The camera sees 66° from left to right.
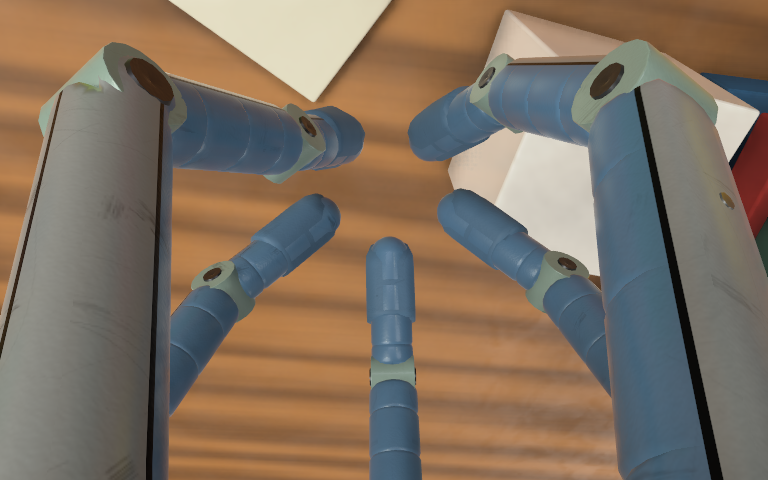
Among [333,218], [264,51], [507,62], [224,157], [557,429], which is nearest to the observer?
[224,157]

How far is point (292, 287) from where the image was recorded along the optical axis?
1.476 ft

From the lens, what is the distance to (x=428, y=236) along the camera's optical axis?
1.417 feet

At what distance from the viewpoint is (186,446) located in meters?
0.54

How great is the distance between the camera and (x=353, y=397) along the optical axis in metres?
0.52

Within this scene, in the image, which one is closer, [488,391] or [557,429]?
[488,391]

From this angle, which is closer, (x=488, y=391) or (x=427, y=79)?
(x=427, y=79)

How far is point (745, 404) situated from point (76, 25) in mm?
381

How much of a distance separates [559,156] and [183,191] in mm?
248

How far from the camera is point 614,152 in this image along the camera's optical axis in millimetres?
70

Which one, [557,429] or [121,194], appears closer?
[121,194]

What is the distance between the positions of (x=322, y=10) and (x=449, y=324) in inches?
10.38

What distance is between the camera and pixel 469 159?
35.9 cm

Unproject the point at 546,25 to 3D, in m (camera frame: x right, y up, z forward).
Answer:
(0.092, 0.122, 0.332)

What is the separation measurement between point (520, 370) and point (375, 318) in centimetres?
37.6

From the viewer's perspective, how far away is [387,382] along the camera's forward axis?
16.5cm

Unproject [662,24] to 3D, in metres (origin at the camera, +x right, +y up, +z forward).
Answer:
(0.170, 0.131, 0.357)

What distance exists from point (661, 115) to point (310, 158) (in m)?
0.07

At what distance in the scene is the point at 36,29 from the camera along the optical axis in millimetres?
336

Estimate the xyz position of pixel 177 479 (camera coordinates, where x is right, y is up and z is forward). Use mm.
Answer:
(-201, -233, 569)

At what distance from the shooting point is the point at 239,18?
1.096ft

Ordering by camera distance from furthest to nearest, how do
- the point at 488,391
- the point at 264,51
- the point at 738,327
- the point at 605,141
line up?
the point at 488,391 → the point at 264,51 → the point at 605,141 → the point at 738,327

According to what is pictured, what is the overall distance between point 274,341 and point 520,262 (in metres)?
0.35
